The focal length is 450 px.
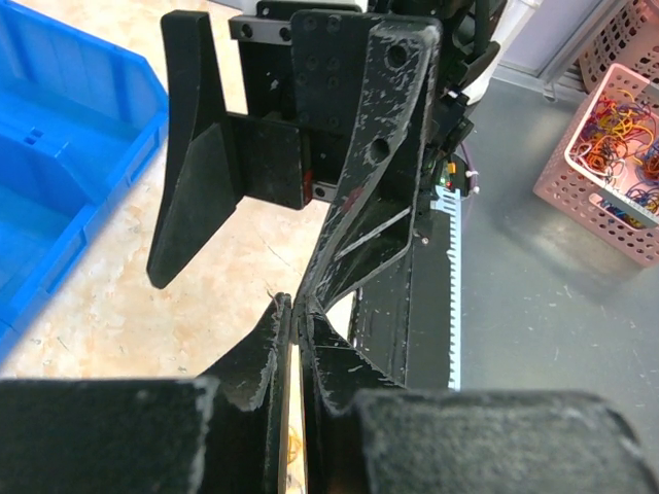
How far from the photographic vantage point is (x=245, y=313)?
0.488 m

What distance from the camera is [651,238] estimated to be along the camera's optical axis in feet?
2.039

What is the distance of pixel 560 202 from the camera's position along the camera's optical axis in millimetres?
670

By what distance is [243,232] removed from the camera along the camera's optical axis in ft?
1.757

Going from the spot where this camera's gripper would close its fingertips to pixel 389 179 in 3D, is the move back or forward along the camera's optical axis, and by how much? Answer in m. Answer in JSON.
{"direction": "forward", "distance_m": 0.047}

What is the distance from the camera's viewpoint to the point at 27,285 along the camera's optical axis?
385mm

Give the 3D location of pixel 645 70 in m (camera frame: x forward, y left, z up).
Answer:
(0.779, -0.525, 0.295)

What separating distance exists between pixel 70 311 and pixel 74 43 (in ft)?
0.982

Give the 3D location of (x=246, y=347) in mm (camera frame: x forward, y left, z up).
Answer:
(97, 18, -22)

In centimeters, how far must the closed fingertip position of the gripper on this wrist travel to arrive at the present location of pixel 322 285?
3.1

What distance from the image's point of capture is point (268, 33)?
19.2 cm

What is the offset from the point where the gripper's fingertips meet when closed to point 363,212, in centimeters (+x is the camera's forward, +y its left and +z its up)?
(4.6, -2.6, 3.4)

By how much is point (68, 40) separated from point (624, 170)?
31.84 inches

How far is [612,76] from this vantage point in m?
0.759

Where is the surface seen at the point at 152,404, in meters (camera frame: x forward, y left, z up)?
(0.033, 0.014, -0.012)

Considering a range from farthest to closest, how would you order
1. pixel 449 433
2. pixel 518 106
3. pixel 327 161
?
pixel 518 106 → pixel 327 161 → pixel 449 433

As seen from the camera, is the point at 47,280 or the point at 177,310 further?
the point at 177,310

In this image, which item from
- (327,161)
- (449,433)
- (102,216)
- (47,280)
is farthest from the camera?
(102,216)

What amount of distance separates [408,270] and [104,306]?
356mm

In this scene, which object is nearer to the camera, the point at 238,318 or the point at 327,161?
the point at 327,161

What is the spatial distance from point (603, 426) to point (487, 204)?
66.1 centimetres

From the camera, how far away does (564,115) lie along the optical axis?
31.88 inches

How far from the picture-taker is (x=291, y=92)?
21.6 centimetres

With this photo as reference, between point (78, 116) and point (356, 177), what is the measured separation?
52.2cm

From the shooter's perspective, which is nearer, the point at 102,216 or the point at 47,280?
the point at 47,280

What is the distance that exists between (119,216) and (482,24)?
41.6 centimetres

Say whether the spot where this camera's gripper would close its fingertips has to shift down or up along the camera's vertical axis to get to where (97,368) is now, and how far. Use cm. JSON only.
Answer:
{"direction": "down", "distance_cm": 10.1}
